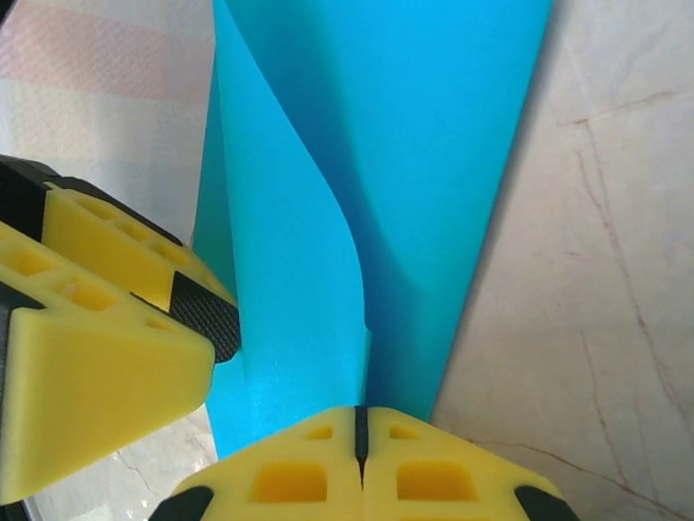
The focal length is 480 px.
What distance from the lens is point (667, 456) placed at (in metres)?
0.07

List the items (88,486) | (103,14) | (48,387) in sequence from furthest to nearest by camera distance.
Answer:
(88,486)
(103,14)
(48,387)

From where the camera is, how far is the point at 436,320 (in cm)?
8.9

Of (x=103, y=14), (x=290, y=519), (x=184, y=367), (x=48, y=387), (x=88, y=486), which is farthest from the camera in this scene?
(x=88, y=486)

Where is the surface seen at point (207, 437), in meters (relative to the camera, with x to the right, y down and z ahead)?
(-0.045, 0.058, 0.157)

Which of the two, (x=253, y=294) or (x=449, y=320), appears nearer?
(x=449, y=320)

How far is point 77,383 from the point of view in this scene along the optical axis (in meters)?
0.09

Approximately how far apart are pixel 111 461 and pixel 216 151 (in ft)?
0.56

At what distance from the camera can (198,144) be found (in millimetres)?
143

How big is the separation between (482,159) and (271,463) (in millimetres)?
58

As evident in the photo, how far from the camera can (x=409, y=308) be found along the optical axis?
93 millimetres

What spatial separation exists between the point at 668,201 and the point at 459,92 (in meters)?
0.04

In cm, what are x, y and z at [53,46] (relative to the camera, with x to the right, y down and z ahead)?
(-13.7, -10.0, 22.3)

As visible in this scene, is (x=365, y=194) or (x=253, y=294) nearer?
(x=365, y=194)

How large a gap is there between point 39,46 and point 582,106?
266 millimetres

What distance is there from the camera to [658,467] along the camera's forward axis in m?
0.07

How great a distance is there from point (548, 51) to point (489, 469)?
0.06 meters

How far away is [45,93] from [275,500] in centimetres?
24.8

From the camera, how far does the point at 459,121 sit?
0.08m

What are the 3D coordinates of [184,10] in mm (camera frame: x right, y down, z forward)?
(-48, -74, 140)

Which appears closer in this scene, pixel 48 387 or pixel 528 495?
pixel 528 495

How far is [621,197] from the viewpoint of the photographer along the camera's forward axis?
0.07 metres

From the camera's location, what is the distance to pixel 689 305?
0.06 meters
